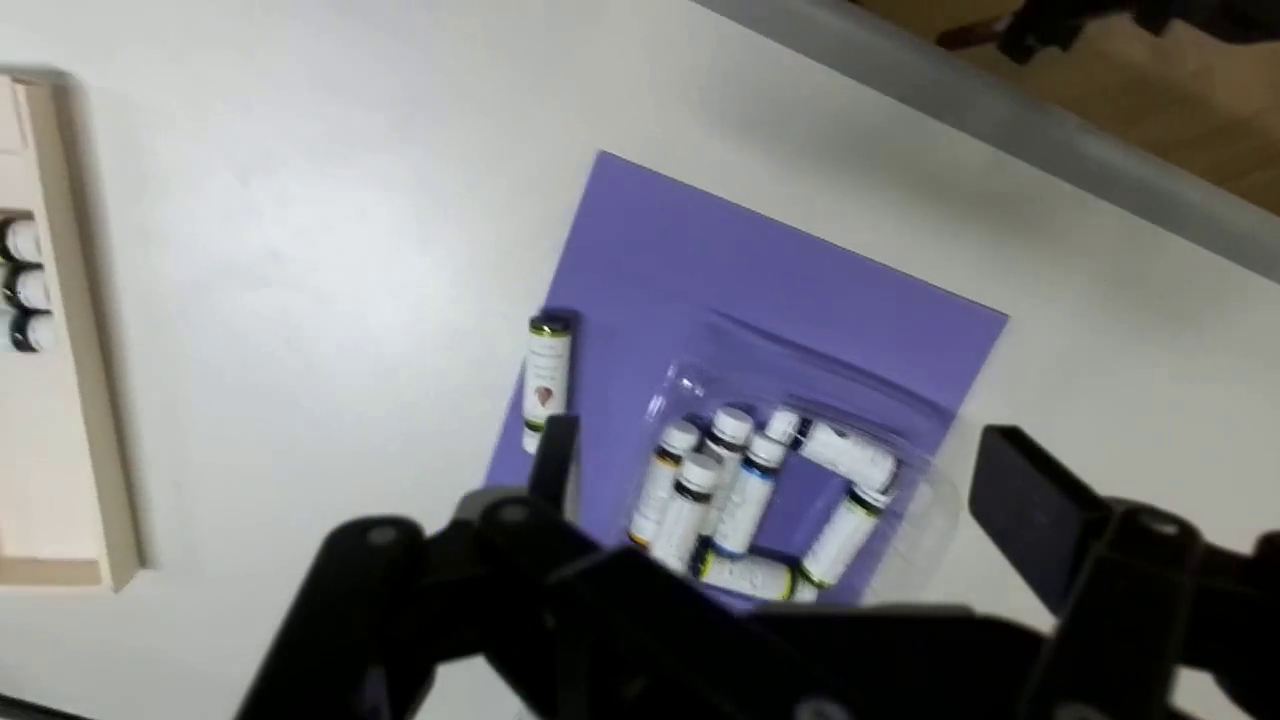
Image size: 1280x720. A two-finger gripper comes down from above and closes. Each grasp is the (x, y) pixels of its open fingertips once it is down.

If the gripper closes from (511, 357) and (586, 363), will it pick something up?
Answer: Yes

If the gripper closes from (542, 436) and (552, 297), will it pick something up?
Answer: Yes

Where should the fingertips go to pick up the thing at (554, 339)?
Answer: [[509, 366], [586, 371]]

